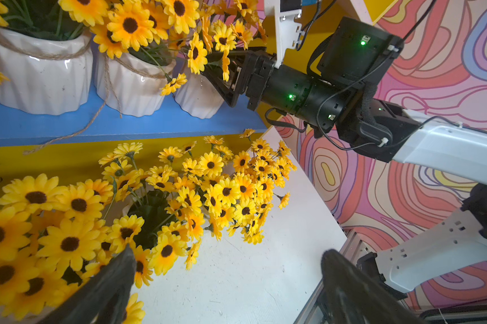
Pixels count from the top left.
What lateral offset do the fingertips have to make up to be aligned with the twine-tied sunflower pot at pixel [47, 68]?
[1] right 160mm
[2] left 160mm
[2]
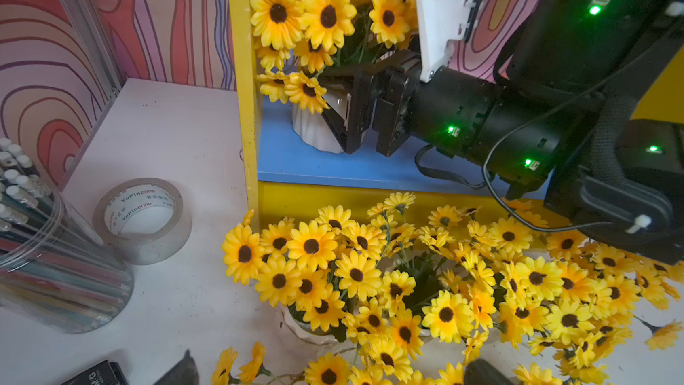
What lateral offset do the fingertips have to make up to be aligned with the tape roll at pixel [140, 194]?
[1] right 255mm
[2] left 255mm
[2]
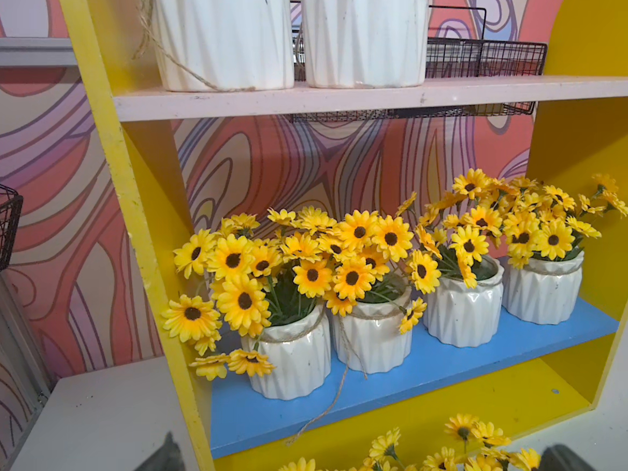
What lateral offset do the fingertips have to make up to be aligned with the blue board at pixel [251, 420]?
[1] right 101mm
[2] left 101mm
[2]
